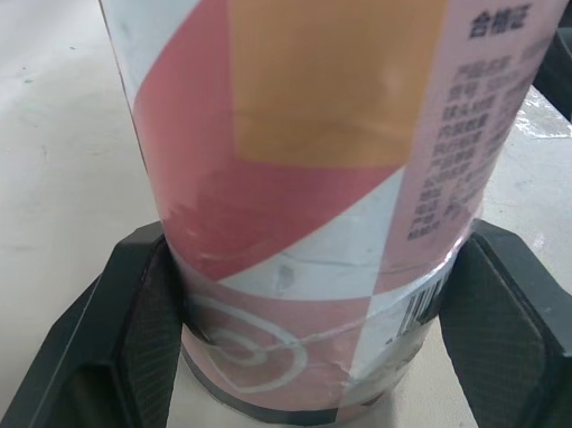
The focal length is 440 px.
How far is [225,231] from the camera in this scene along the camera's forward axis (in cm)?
6.0

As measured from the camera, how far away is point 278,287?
0.207ft

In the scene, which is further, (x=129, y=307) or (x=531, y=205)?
(x=531, y=205)

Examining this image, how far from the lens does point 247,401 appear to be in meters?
0.09

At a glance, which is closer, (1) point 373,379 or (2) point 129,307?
(2) point 129,307

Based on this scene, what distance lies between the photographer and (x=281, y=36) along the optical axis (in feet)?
0.16

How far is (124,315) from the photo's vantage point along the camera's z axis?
0.198 feet

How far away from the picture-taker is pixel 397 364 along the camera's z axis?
87 millimetres

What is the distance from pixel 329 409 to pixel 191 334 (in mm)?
33

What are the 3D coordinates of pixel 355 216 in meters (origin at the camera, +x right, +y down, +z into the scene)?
(0.009, 0.000, 0.056)

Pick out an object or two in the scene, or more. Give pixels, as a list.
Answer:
- pink-and-white printed cardboard tube (300, 171)

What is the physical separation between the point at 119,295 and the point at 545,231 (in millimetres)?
138

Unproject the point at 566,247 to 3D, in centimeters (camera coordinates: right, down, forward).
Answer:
(8.8, 1.1, 14.1)

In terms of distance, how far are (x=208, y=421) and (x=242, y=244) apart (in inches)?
2.18

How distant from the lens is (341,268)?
0.06 metres

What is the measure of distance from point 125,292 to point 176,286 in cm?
1.7

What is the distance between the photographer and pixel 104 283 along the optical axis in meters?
0.07

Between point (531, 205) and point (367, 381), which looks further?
point (531, 205)
